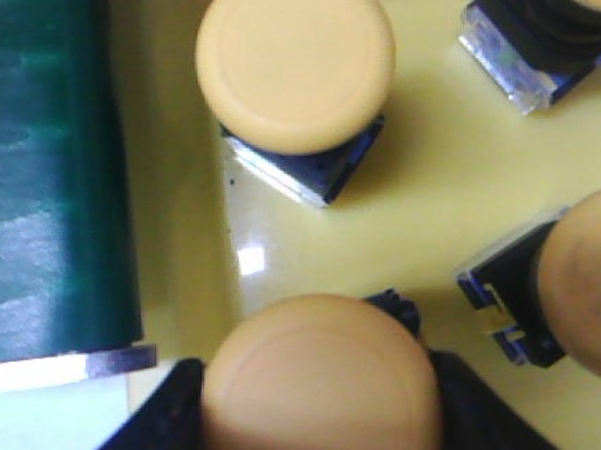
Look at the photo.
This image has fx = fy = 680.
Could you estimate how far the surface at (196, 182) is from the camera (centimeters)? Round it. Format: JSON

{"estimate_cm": 20}

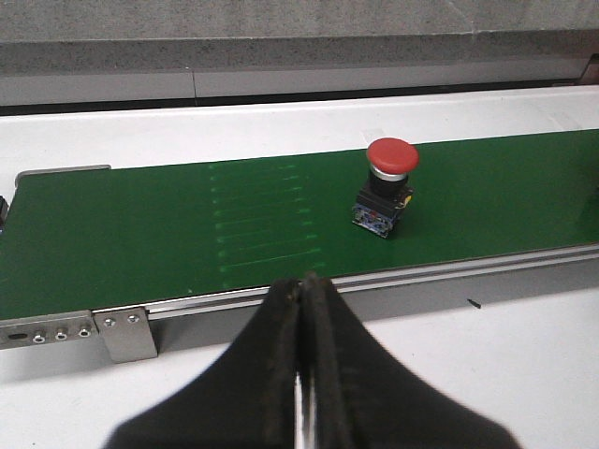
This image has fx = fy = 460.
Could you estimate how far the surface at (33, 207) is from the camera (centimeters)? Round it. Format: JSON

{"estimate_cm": 38}

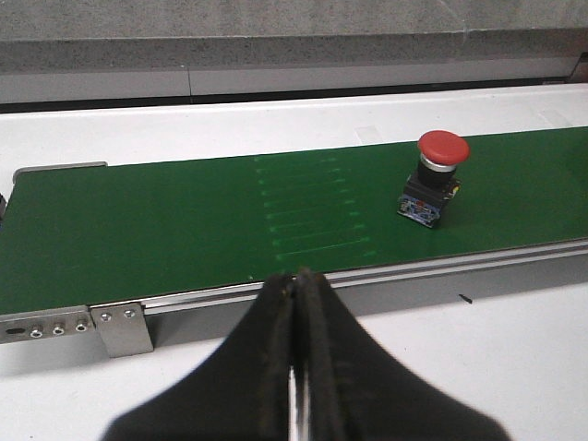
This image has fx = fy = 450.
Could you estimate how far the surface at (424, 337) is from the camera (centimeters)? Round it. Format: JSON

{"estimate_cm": 39}

